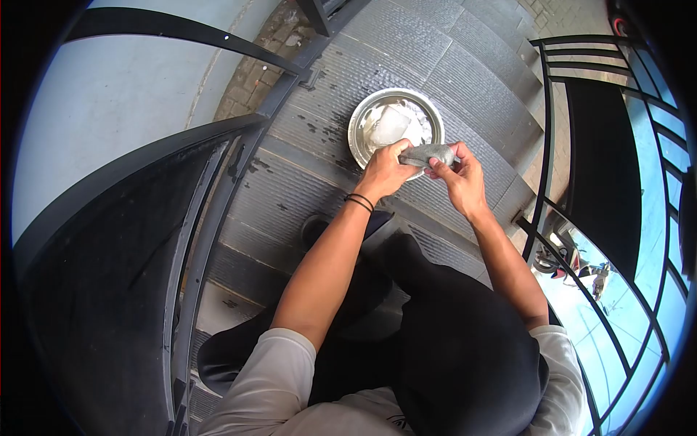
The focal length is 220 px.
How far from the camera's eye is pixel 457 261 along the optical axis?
580mm

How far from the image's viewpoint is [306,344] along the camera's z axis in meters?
0.25

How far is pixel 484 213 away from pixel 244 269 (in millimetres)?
558

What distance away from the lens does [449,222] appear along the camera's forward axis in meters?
0.69

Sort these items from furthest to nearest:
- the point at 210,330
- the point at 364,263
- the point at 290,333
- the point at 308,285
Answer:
the point at 210,330
the point at 364,263
the point at 308,285
the point at 290,333

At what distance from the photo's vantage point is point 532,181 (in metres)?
1.50

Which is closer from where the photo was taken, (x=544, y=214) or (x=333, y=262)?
(x=333, y=262)

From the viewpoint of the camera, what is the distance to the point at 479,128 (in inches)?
26.43

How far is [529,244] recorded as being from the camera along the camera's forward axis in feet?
1.91

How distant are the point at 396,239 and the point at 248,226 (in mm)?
367

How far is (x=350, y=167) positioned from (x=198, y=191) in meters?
0.43

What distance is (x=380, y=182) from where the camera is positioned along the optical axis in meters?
0.35

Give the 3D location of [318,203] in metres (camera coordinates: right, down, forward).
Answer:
(-0.080, -0.046, 0.495)

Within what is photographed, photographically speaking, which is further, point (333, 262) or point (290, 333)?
point (333, 262)

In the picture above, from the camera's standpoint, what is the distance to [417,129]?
0.52 metres

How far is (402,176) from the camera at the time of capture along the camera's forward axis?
1.162ft

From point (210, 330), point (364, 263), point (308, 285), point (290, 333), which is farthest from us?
point (210, 330)

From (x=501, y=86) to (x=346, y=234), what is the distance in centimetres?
79.8

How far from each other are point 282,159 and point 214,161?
198 mm

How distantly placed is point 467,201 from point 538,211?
546mm

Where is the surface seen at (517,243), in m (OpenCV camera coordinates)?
(1.612, 0.191, 1.791)

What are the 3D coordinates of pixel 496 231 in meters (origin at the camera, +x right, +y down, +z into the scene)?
(0.217, 0.012, 0.294)
